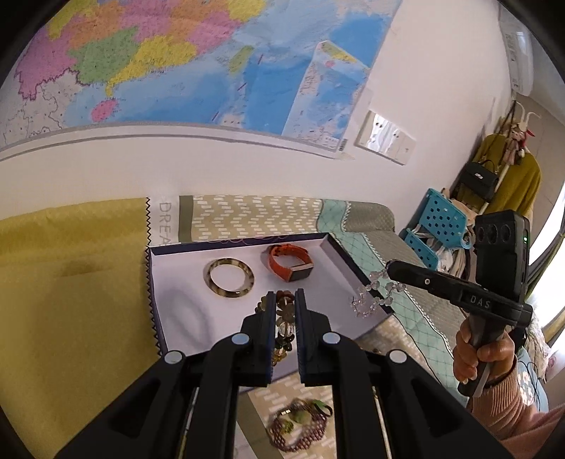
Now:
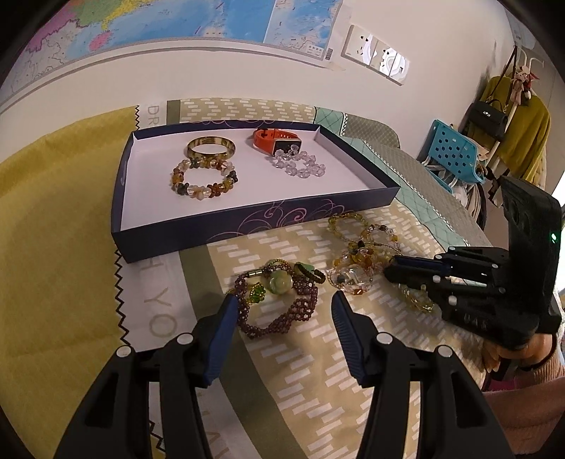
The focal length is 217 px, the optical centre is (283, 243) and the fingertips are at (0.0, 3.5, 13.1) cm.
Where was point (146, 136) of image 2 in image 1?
[164, 252]
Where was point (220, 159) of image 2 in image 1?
[241, 296]
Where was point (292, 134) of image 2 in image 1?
[303, 251]
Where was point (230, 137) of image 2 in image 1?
[247, 259]
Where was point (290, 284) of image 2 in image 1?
[310, 418]
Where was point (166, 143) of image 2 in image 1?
[184, 259]
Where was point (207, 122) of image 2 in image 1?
[225, 241]
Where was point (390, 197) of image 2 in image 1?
[384, 320]
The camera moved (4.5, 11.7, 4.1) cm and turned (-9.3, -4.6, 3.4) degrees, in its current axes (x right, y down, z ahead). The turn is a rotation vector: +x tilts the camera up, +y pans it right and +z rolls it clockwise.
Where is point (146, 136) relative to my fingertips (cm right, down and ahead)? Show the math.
Match in image 1: (164, 252)
Lens distortion: too large to triangulate
Estimated depth ≈ 21.1 cm
Right of the camera ≈ -17.5 cm
Down from the camera ≈ -13.8 cm
Offset = (right, down, depth) - fingertips = (-17.5, -13.8, 21.1) - (0.0, 3.5, 13.1) = (-17.5, -17.3, 8.0) cm
Is that point where the fingertips would close? no
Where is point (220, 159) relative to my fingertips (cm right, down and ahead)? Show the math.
Match in image 1: (241, 296)
Lens distortion: too large to triangulate
Estimated depth ≈ 22.0 cm
Right of the camera ≈ -7.0 cm
Down from the camera ≈ -9.3 cm
Offset = (right, down, depth) - fingertips = (-7.0, -9.3, 22.0) - (0.0, 3.5, 13.1) = (-7.0, -12.8, 8.9) cm
Is that point where the fingertips would close? no
